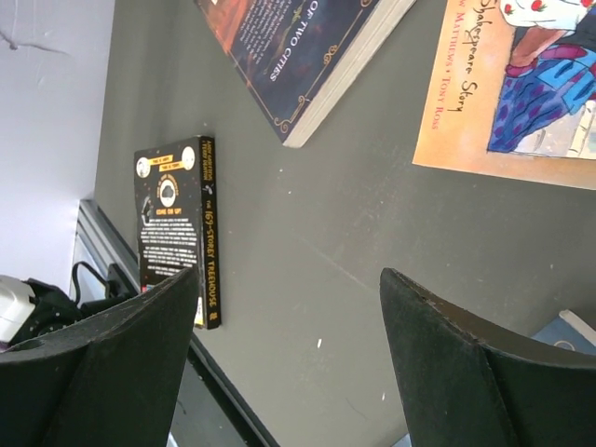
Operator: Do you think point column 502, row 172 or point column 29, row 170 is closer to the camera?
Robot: point column 502, row 172
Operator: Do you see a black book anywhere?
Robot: yes
